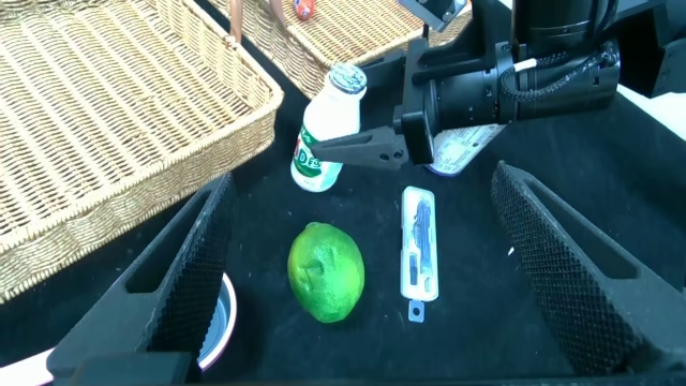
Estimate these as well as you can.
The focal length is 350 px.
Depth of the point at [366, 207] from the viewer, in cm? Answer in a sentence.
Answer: Along the camera's viewing axis, the point at [366, 207] is 38.5 cm out.
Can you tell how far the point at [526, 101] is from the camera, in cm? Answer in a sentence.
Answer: From the viewpoint of this photo, the point at [526, 101] is 23.6 cm away.
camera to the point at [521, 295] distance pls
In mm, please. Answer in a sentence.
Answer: The point at [521, 295] lies at roughly 377 mm from the camera.
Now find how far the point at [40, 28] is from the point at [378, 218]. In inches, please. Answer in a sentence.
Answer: The direct distance between the point at [378, 218] and the point at [40, 28] works out to 16.8 in.
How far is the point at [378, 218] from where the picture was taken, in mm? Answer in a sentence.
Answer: The camera sees the point at [378, 218] at a depth of 382 mm.
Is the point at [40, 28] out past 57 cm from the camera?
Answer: No
